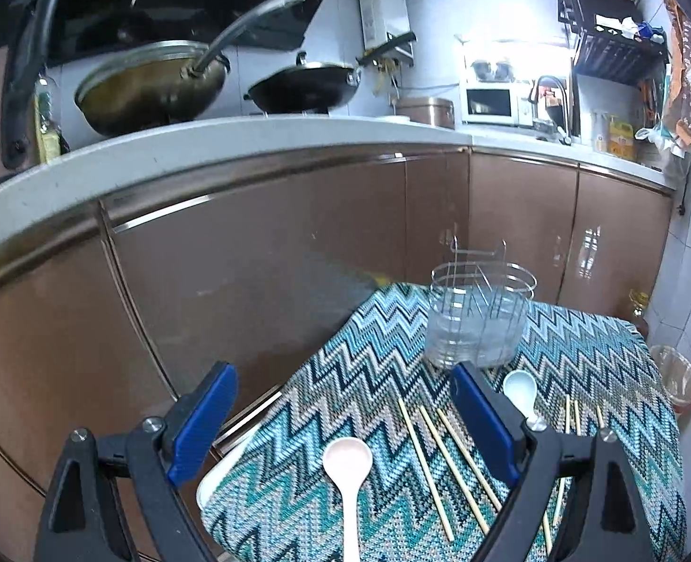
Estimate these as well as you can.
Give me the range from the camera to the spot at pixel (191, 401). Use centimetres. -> Somewhere near 8.4 centimetres.
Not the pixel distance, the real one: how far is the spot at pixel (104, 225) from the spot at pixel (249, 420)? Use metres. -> roughly 0.330 metres
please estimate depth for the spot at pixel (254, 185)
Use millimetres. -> The spot at pixel (254, 185) sits about 314 millimetres away.
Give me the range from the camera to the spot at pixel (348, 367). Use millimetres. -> Its depth is about 407 millimetres.
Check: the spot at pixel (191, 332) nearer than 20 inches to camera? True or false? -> True.
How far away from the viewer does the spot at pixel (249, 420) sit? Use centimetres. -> The camera is 38.2 centimetres from the spot at pixel (249, 420).
